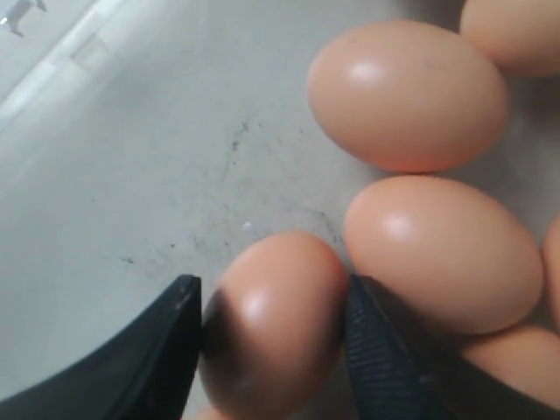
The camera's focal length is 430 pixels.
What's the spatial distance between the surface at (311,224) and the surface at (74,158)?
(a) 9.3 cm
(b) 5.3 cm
(a) 9.3 cm
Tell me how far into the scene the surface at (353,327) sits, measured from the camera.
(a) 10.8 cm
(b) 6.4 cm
(a) 10.8 cm
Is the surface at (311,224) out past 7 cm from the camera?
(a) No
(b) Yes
(b) Yes
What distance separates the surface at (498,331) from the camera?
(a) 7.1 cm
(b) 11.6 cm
(b) 11.6 cm
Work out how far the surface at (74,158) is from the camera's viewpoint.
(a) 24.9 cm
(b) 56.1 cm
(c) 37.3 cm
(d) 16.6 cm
(d) 16.6 cm
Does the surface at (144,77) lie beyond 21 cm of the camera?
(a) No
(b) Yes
(a) No
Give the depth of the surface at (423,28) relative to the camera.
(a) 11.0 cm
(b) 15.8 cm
(a) 11.0 cm
